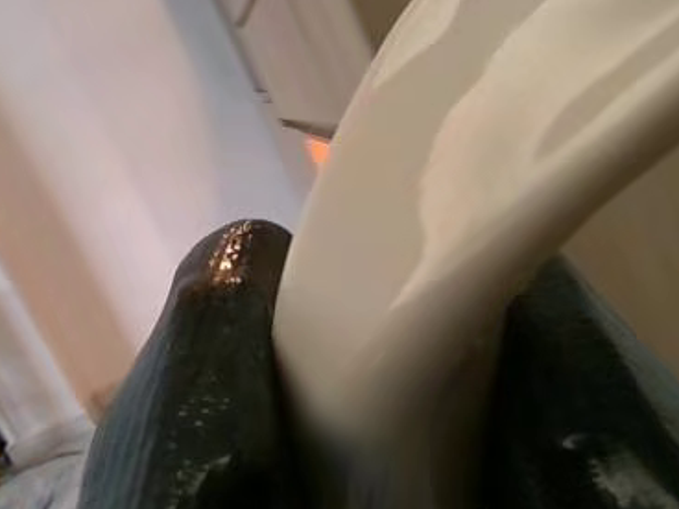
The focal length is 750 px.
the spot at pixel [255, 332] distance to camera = 6.5cm.
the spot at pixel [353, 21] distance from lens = 93.9cm.
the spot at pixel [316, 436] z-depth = 6.4cm.
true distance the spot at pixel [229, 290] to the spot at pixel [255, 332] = 0.6cm.
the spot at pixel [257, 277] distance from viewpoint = 7.0cm.
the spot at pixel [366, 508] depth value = 6.7cm.
